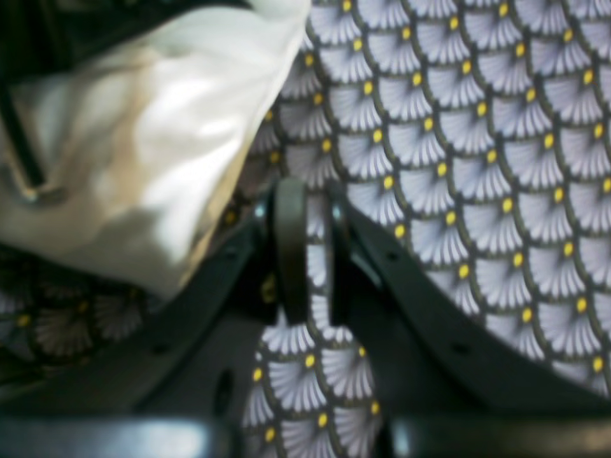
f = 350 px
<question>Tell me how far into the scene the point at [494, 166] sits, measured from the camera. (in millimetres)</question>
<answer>179 millimetres.</answer>
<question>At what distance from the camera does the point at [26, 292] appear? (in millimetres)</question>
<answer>178 millimetres.</answer>
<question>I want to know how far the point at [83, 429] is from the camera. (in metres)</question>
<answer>0.037 metres.</answer>
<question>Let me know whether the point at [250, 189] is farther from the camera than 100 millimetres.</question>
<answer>Yes.</answer>
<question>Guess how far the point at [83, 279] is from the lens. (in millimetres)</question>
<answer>178 millimetres.</answer>
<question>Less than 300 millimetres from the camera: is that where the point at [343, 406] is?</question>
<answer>Yes.</answer>
